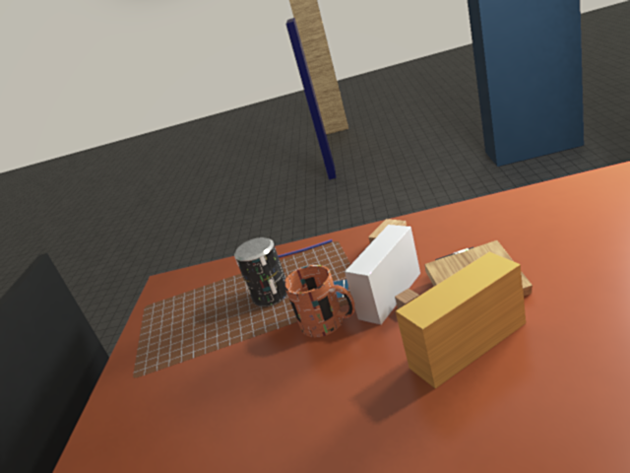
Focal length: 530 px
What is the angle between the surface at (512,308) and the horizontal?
90°
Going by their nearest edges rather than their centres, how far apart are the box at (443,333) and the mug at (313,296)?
127 mm
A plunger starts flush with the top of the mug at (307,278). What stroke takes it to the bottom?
87 mm
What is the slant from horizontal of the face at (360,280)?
90°
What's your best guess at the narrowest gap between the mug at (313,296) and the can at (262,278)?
73 mm
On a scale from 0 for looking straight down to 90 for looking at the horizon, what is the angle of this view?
62°
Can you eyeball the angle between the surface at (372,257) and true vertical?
90°
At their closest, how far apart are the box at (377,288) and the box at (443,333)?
107 mm
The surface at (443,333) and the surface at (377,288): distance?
169 mm
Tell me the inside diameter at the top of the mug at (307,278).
72 mm
